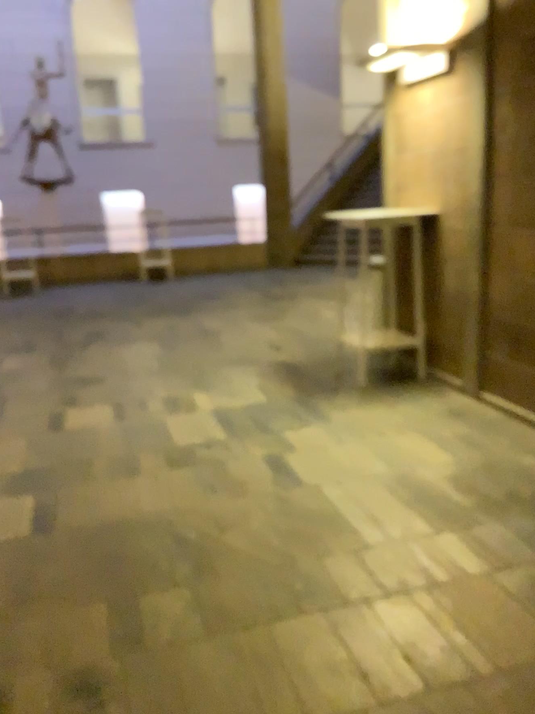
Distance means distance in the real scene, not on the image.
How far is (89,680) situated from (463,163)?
3427 millimetres

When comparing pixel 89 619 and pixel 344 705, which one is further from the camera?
pixel 89 619

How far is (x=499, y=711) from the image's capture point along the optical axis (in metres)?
1.73

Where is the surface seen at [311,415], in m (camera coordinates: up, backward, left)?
(-0.37, -4.11, -0.27)

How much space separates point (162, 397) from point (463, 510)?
2.43 metres

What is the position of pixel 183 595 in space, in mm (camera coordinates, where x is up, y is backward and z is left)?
(-831, -2300, 293)

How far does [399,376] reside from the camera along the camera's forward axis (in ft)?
15.6

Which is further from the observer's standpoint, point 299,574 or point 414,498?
point 414,498

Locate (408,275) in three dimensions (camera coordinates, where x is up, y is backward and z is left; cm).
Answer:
(58, -472, -100)

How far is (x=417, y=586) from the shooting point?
2.30 m

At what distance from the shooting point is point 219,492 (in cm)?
311

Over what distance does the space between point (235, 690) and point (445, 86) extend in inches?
143

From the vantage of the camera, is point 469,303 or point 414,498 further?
point 469,303

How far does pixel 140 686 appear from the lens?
189 cm

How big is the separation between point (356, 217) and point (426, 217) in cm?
50

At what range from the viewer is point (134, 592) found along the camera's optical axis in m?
2.34

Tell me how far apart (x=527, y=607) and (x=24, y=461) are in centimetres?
263

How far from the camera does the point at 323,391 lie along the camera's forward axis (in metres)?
4.57

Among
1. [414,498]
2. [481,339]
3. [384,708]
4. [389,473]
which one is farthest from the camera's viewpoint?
[481,339]

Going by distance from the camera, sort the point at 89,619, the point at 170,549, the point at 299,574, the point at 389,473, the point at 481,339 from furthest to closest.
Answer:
the point at 481,339 → the point at 389,473 → the point at 170,549 → the point at 299,574 → the point at 89,619

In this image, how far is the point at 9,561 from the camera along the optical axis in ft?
8.53

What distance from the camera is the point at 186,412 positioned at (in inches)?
169

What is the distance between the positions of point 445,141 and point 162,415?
2.50 m
